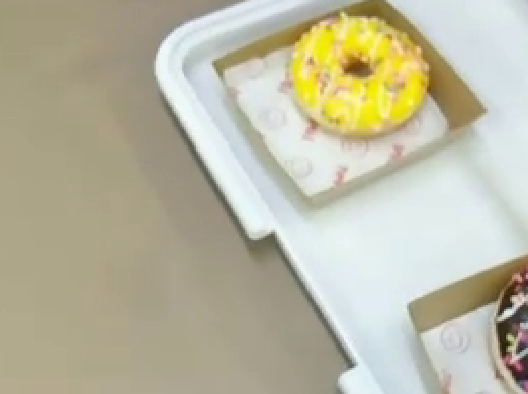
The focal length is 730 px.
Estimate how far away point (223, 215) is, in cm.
46.9
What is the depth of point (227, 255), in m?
0.455
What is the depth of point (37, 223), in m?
0.459
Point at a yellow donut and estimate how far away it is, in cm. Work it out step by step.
Position in the image: (359, 75)
Opposite edges: (292, 75), (427, 75)
Size in the image = 427 - 292 = 135 px
Actual size: about 9.2 cm
Depth = focal length * actual size / size in the image = 730 * 9.2 / 135 = 49.7 cm
